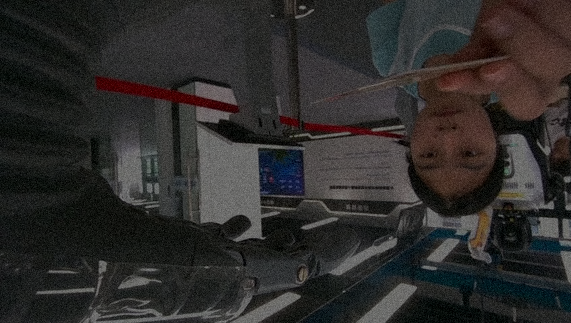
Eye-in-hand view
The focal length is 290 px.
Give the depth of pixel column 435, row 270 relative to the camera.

332 centimeters, roughly.

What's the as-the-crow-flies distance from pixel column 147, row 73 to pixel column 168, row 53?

58 centimeters

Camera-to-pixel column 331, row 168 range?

661 centimeters.

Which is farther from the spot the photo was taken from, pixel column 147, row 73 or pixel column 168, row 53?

Pixel column 147, row 73, I'd say.

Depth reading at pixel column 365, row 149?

Around 618 centimeters.

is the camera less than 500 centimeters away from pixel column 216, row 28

Yes.

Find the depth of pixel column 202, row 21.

Maybe 213 centimeters.

